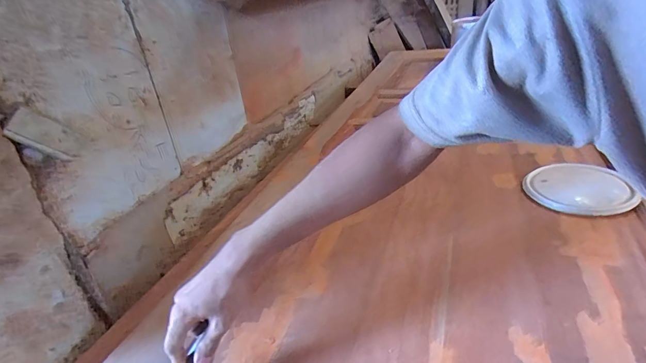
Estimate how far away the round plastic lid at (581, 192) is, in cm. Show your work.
Opposite edges: (522, 182), (641, 196)
True size ≈ 22.3 cm
Apparent size = √((641 − 522)² + (196 − 182)²) = 120 px
Focal length ≈ 360 px
Distance = focal length × true size ÷ apparent size = 360 × 22.3 ÷ 120 = 66.9 cm
